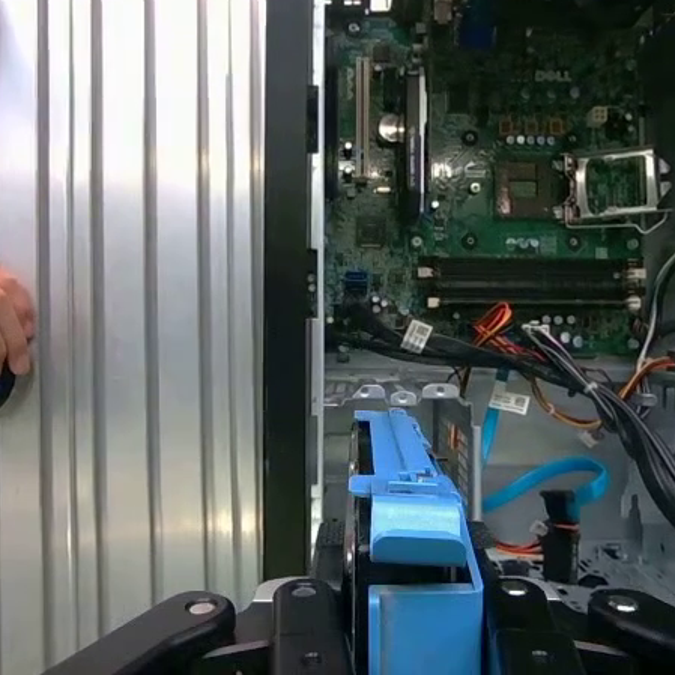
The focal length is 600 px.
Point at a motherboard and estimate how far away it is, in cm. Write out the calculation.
Location: (489, 155)
Edges: (471, 321), (497, 32)
Span in the image = √((497 − 471)² + (321 − 32)²) = 290 px
Real span ≈ 21.2 cm
Distance from the camera = focal length × real span ÷ span in the image = 600 × 21.2 ÷ 290 = 43.9 cm
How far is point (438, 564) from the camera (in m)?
0.11
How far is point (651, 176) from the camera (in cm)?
40.6
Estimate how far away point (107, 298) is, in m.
0.44
